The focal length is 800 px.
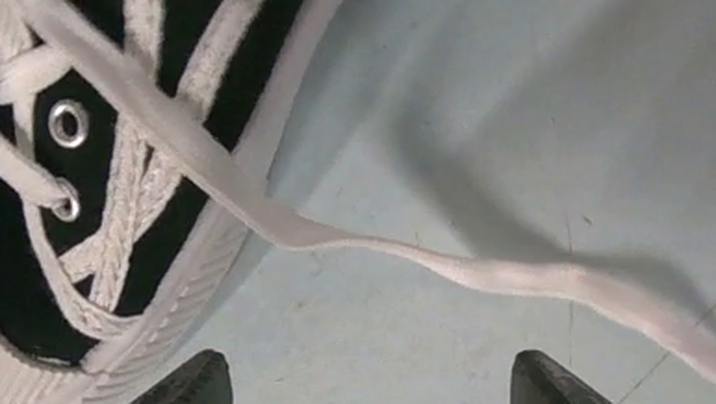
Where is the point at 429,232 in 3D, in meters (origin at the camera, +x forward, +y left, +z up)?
(0.187, -0.017, -0.007)

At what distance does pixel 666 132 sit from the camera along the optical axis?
0.566 feet

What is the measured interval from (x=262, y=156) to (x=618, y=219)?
0.259 ft

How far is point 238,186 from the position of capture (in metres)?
0.154

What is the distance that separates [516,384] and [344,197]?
0.068 m

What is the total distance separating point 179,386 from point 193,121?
47mm

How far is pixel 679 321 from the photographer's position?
0.174 meters

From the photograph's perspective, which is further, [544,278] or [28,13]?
[544,278]

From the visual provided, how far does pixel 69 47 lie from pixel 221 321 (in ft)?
0.293

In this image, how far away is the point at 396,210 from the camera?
18.8cm

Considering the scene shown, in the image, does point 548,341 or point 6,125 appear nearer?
point 6,125

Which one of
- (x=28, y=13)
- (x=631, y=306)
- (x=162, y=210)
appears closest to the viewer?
(x=28, y=13)

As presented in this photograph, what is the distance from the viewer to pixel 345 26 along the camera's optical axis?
188 mm

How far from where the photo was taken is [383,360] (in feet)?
0.629

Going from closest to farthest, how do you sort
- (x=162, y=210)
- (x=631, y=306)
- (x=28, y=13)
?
1. (x=28, y=13)
2. (x=162, y=210)
3. (x=631, y=306)

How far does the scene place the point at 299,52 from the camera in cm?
15.6

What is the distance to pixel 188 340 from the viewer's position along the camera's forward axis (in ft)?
0.667

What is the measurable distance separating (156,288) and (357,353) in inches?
2.11

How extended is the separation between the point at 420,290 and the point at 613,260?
4.4 cm

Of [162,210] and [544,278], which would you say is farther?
[544,278]

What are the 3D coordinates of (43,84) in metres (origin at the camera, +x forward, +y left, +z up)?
(0.147, 0.057, 0.021)

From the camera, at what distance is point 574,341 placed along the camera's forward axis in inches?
7.09

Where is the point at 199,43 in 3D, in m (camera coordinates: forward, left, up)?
(0.137, 0.026, 0.026)
